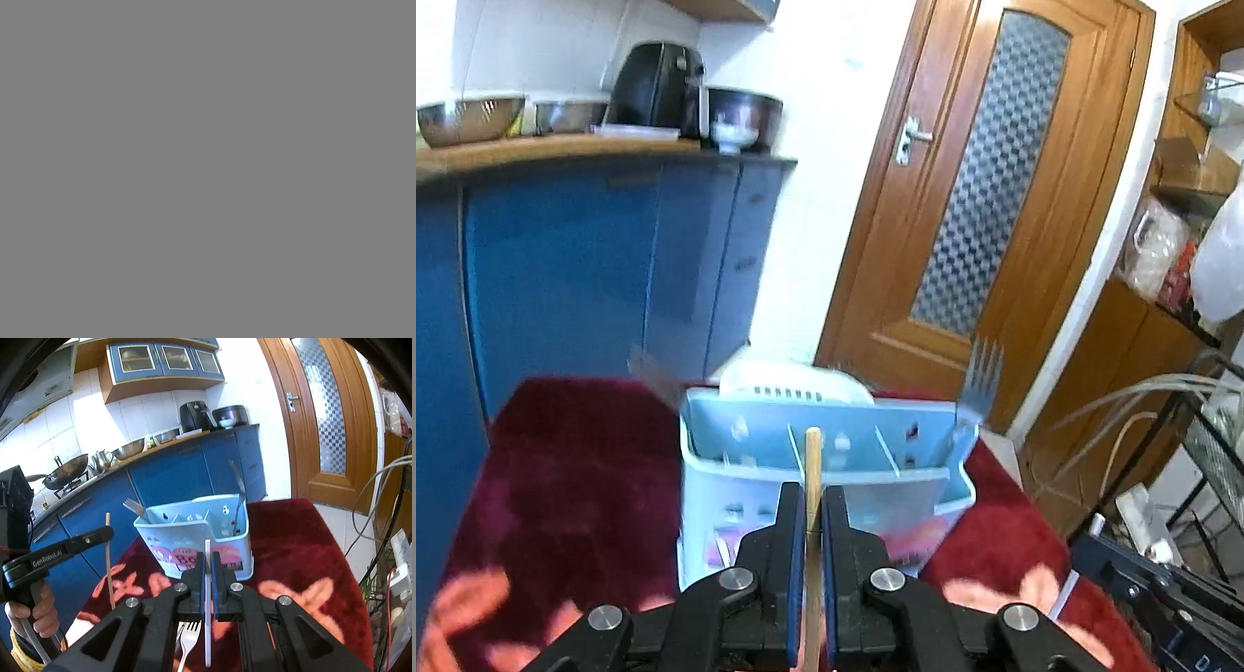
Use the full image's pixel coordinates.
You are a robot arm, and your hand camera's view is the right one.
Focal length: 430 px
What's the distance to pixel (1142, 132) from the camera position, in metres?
around 1.114m
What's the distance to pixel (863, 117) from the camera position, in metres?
around 1.394m
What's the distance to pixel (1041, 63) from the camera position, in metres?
around 1.163m
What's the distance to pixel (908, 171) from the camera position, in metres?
around 1.424m
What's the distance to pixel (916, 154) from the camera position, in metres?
around 1.397m
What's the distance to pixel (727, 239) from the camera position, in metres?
around 1.235m
